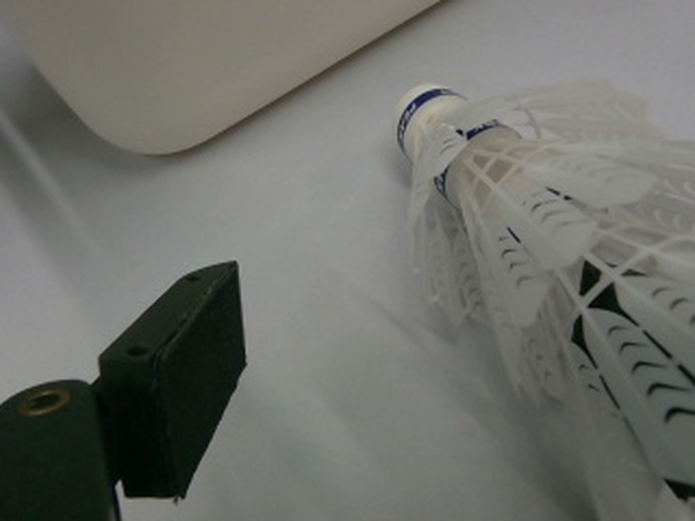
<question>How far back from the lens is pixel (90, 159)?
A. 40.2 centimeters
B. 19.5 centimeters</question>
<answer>B.</answer>
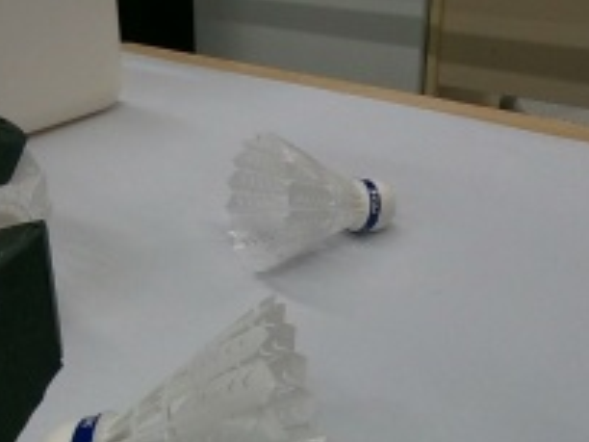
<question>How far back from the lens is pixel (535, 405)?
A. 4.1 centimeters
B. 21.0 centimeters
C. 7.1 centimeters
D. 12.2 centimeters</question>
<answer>B.</answer>
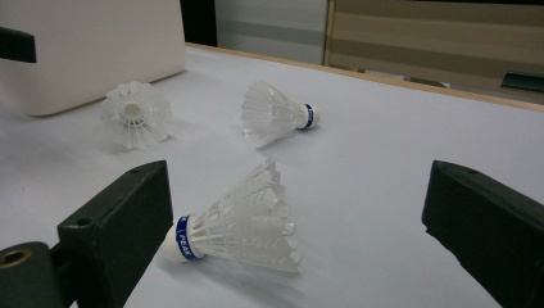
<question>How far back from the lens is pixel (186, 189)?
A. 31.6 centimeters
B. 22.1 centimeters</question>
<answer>B.</answer>
